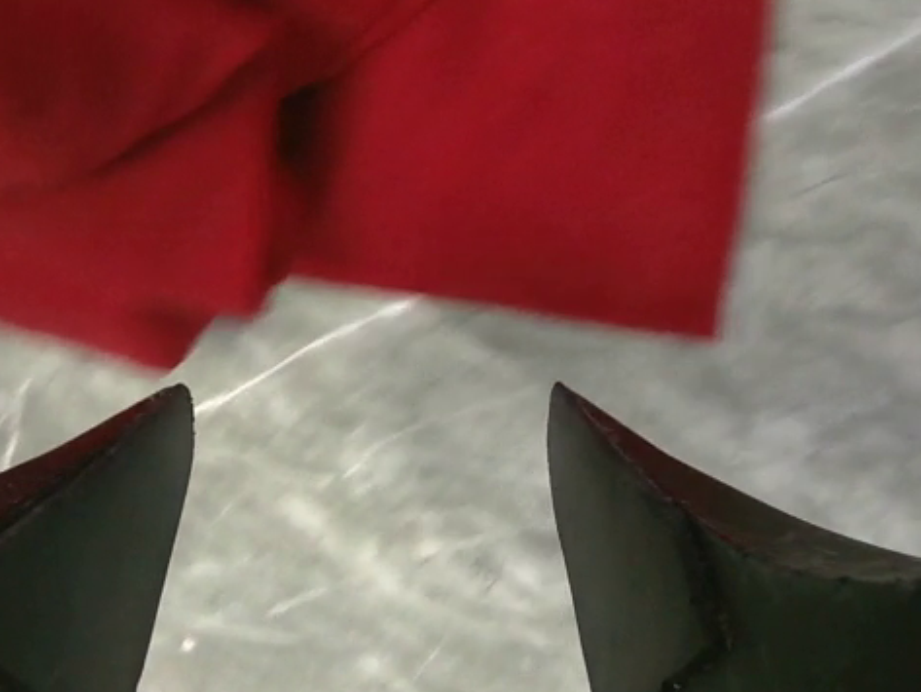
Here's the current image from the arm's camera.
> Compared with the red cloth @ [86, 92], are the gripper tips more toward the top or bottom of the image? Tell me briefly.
The gripper tips are closer to the bottom edge than the red cloth @ [86, 92].
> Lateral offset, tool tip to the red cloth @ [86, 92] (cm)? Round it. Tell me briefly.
It comes to 5 cm to the left.
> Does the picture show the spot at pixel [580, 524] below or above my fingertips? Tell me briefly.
The spot at pixel [580, 524] appears below the fingertips in the picture.
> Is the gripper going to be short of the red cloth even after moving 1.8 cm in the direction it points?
Yes.
